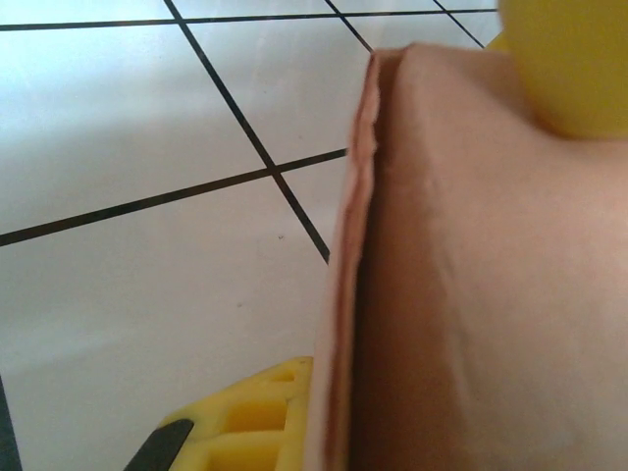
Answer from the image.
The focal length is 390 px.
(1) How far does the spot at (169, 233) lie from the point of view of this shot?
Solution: Looks like 128 millimetres.
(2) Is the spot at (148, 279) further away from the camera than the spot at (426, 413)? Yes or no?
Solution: yes
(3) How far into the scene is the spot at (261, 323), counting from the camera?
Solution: Roughly 120 millimetres.
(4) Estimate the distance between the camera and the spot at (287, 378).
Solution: Roughly 81 millimetres from the viewpoint.
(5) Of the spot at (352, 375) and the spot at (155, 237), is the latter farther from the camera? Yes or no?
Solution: yes
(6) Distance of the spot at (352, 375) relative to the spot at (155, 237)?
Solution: That's roughly 78 millimetres.
